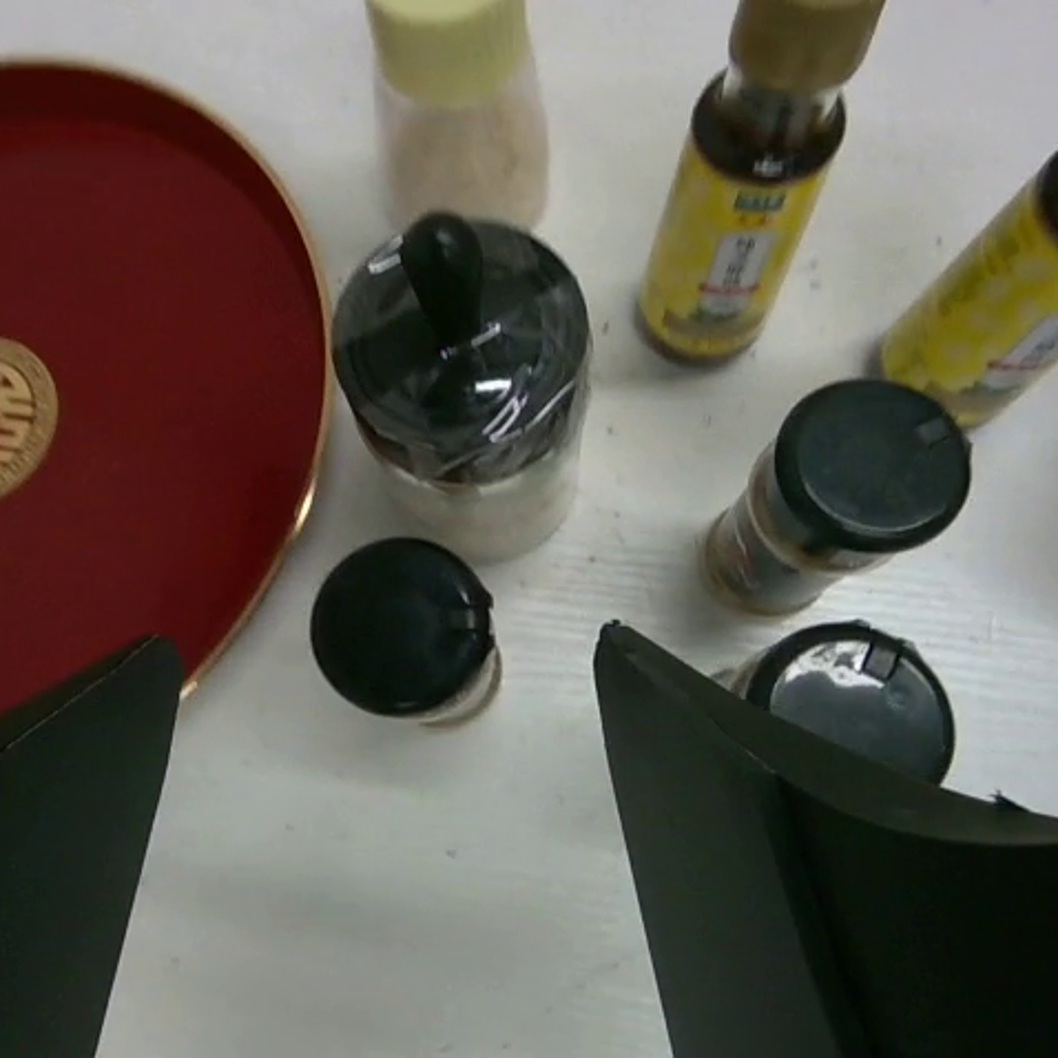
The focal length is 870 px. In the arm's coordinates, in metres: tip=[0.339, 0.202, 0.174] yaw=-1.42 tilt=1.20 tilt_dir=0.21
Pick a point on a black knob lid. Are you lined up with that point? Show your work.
Black knob lid: at (401, 614)
Where the gripper would land, going straight down: (423, 689)
Gap right in the image ≈ -0.005 m
Gap up in the image ≈ 0.017 m
Image right, in the arm's axes = (cos(yaw), sin(yaw)) = (cos(-1.42), sin(-1.42)) = (0.150, -0.989)
Image up, in the arm's axes = (-sin(yaw), cos(yaw)) = (0.989, 0.150)
Move = gap right × image right + gap up × image up = -0.005 × (0.150, -0.989) + 0.017 × (0.989, 0.150) = (0.016, 0.007) m
New position = tip + move = (0.339, 0.202) + (0.016, 0.007) = (0.355, 0.209) m
Length of the move = √(0.016² + 0.007²) = 0.017 m
Lined up (within 0.02 m)? 0.017 < 0.02, so yes
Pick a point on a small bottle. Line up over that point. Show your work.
Small bottle: at (771, 120)
Where the gripper would land, going straight down: (423, 689)
Gap right in the image ≈ 0.086 m
Gap up in the image ≈ 0.126 m
Image right, in the arm's axes = (cos(yaw), sin(yaw)) = (cos(-1.42), sin(-1.42)) = (0.150, -0.989)
Image up, in the arm's axes = (-sin(yaw), cos(yaw)) = (0.989, 0.150)
Move = gap right × image right + gap up × image up = 0.086 × (0.150, -0.989) + 0.126 × (0.989, 0.150) = (0.138, -0.066) m
New position = tip + move = (0.339, 0.202) + (0.138, -0.066) = (0.477, 0.136) m
Length of the move = √(0.138² + (-0.066)²) = 0.153 m
Already lined up (within 0.02 m)? 0.153 ≥ 0.02, so no
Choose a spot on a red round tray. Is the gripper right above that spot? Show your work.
Red round tray: at (63, 211)
Where the gripper would land, going straight down: (423, 689)
Gap right in the image ≈ -0.162 m
Gap up in the image ≈ 0.217 m
Image right, in the arm's axes = (cos(yaw), sin(yaw)) = (cos(-1.42), sin(-1.42)) = (0.150, -0.989)
Image up, in the arm's axes = (-sin(yaw), cos(yaw)) = (0.989, 0.150)
Move = gap right × image right + gap up × image up = -0.162 × (0.150, -0.989) + 0.217 × (0.989, 0.150) = (0.190, 0.193) m
New position = tip + move = (0.339, 0.202) + (0.190, 0.193) = (0.529, 0.395) m
Length of the move = √(0.190² + 0.193²) = 0.271 m
Lined up (within 0.02 m)? 0.271 ≥ 0.02, so no
